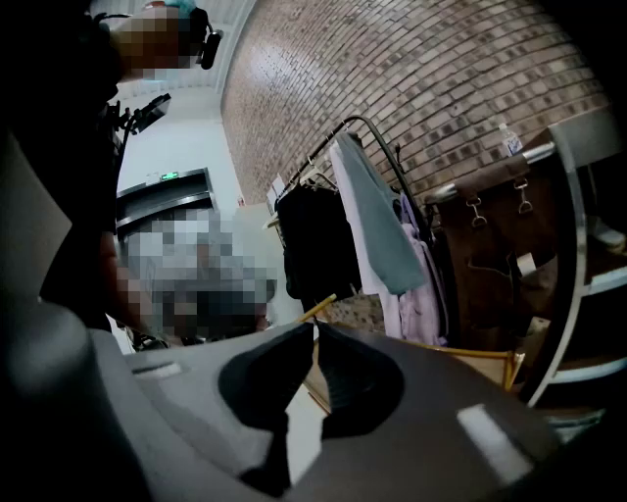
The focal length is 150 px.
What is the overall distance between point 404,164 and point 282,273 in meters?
1.680

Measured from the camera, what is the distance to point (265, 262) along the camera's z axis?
1790mm

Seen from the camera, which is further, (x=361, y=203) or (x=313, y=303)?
(x=313, y=303)

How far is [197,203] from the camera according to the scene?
2293 millimetres

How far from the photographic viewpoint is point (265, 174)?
170.4 cm

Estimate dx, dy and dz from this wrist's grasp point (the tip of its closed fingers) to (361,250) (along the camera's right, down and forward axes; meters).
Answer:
(0.150, -0.055, 0.334)

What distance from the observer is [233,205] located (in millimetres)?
2554

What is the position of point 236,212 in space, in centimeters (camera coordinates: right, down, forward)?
(-98.9, -49.0, 171.7)

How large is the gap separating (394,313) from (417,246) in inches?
11.73

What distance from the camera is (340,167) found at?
42.7cm

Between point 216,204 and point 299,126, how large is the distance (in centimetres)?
217.7

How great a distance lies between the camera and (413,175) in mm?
595

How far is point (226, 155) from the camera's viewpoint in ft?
8.390

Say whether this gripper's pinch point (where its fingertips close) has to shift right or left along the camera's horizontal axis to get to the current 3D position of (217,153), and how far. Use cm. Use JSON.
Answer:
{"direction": "left", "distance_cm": 203.2}

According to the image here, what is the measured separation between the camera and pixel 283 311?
1840mm

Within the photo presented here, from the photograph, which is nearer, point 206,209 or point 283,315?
point 283,315

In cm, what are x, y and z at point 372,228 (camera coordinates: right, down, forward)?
(15.5, -6.0, 38.2)

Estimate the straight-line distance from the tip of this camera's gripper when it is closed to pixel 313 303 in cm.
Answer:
66.3

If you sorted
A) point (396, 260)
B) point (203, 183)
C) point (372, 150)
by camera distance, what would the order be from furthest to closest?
point (203, 183) → point (372, 150) → point (396, 260)

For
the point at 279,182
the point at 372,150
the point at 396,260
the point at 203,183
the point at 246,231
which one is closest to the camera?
the point at 396,260

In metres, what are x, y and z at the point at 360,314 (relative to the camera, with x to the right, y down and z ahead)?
(0.410, 0.576, 1.265)

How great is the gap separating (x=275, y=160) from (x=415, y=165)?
1.370 metres

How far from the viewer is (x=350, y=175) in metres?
0.390

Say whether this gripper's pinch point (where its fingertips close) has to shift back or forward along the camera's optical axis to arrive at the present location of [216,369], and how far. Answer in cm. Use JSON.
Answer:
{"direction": "back", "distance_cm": 6.5}

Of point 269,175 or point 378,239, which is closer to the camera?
point 378,239

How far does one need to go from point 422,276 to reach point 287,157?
1446 millimetres

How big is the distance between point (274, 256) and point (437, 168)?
1.774 meters
